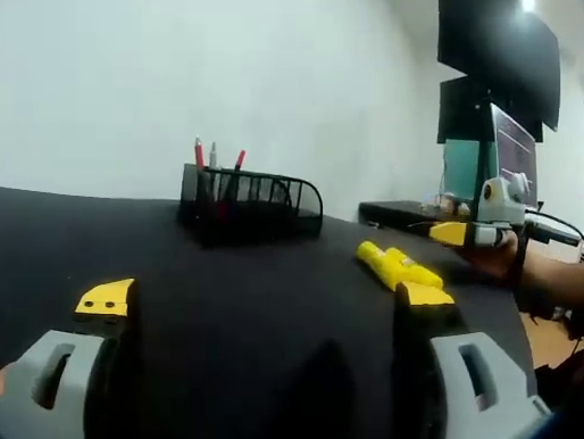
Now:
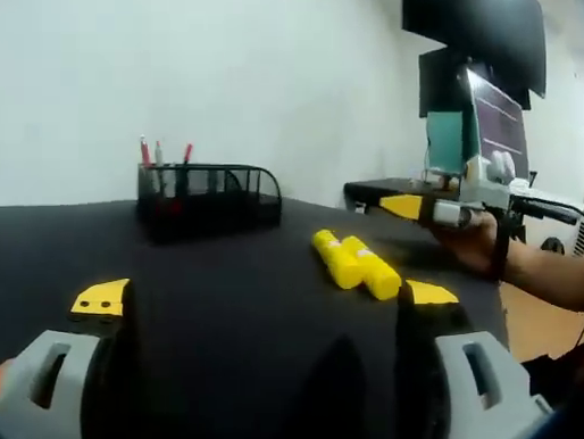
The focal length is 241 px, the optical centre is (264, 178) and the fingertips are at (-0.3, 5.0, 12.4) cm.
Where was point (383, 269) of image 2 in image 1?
[430, 275]
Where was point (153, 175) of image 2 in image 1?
[207, 178]
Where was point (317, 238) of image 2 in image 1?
[362, 249]
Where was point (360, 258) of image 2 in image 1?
[407, 266]
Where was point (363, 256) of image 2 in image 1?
[408, 265]
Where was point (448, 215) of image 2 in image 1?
[487, 237]
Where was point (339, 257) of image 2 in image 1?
[389, 265]
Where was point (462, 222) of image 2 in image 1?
[496, 242]
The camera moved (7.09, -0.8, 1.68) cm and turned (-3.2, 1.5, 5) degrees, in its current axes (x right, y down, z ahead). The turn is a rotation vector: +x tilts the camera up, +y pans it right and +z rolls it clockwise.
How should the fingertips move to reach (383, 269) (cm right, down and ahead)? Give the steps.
In image 1: (430, 275)
Lens distortion: too large to triangulate
Estimated depth: about 19.9 cm
Right of the camera: about 11.4 cm
Down from the camera: about 8.7 cm
Offset = (right, down, depth) - fingertips = (11.4, 8.7, 19.9) - (-0.3, 5.0, 12.4) = (11.7, 3.7, 7.5) cm
Would the fingertips close on that exact spot? no
